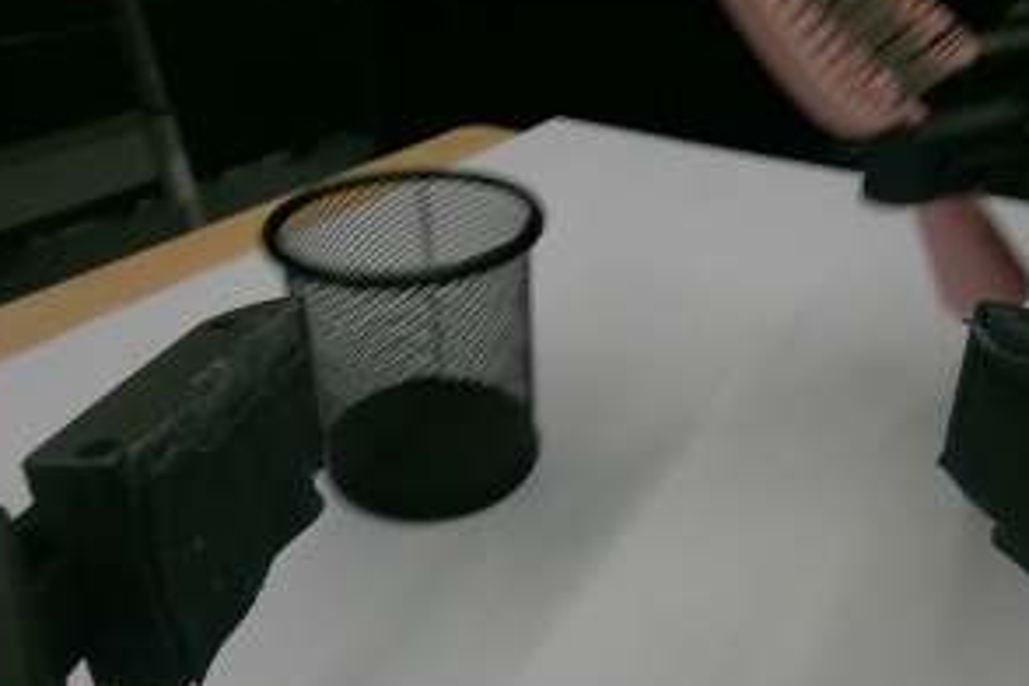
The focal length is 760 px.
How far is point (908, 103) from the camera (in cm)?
19.6
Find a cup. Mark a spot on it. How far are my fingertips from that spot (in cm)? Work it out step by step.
Where the fingertips would meet: at (653, 410), depth ≈ 11.2 cm
Cup: at (400, 246), depth ≈ 29.0 cm
Forward = object depth − fingertip depth = 29.0 − 11.2 = 17.8 cm
Right of the fingertips ≈ -7.9 cm
Down from the fingertips ≈ -5.2 cm
Straight-line distance = √(forward² + right² + down²) = √(17.8² + (-7.9)² + (-5.2)²) = 20.2 cm
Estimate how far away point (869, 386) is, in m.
0.339
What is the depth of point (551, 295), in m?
0.406
